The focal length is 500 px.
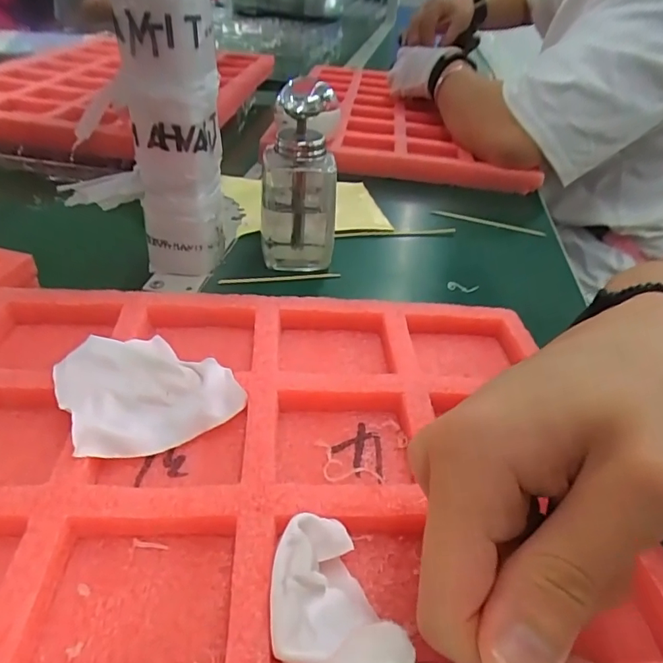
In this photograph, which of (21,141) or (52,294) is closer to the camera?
(52,294)

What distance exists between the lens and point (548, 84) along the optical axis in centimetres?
54.1

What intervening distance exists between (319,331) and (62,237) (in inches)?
15.86

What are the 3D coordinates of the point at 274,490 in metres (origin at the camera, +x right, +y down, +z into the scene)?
(-0.024, 0.067, 0.207)

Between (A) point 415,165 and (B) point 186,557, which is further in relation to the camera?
(A) point 415,165

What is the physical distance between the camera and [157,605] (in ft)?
0.596

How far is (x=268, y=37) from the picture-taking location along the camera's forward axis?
1205 mm

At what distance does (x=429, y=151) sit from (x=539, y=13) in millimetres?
467

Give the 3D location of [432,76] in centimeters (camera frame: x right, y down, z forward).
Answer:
(14.5, -36.6, 70.9)

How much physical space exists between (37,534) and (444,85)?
0.691m

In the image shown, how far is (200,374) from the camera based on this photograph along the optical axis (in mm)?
256

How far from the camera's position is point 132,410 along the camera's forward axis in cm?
23.9

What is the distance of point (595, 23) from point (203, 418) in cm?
59.0

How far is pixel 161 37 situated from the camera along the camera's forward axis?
0.924ft

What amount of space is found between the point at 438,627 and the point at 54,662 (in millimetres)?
132

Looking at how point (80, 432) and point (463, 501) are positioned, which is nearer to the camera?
point (463, 501)

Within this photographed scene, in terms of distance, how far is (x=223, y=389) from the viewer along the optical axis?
24.6cm

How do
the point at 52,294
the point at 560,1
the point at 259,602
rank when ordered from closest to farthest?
the point at 259,602, the point at 52,294, the point at 560,1

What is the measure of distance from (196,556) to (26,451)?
0.099 metres

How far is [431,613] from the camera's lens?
12.4 cm

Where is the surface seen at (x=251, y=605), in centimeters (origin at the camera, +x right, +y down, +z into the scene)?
(-2.8, 9.5, 17.2)

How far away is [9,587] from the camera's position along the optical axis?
0.554 feet

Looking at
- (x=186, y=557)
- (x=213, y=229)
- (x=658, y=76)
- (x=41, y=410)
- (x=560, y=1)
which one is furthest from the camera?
(x=560, y=1)
